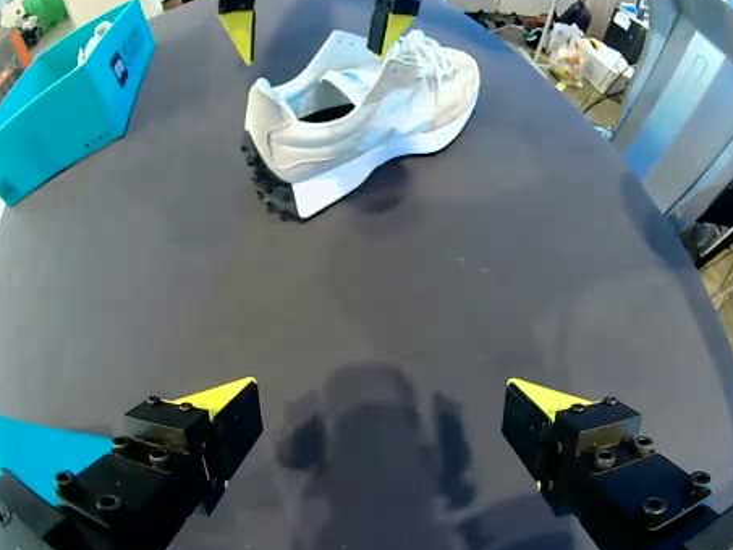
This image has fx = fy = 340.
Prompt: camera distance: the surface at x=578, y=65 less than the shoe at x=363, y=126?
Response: no

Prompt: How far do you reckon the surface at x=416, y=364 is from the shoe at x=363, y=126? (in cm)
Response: about 19.6 centimetres

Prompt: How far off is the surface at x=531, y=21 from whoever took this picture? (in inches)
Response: about 75.2 inches

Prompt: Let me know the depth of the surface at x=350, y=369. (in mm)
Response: about 249 millimetres

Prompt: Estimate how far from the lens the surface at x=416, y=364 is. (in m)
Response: about 0.249 metres

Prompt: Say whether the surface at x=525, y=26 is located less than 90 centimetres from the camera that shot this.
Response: no

